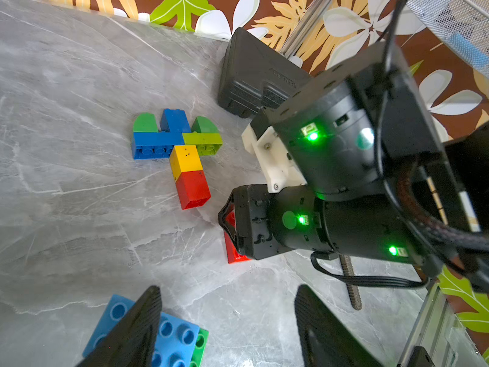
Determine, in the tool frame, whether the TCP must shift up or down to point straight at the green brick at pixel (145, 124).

You'd move up.

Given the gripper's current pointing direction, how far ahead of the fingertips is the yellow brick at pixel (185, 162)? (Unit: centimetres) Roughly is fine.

Close to 19 centimetres.

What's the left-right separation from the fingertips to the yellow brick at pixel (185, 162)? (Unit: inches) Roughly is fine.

2 inches to the left, more or less.

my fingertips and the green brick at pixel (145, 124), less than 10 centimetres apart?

No.

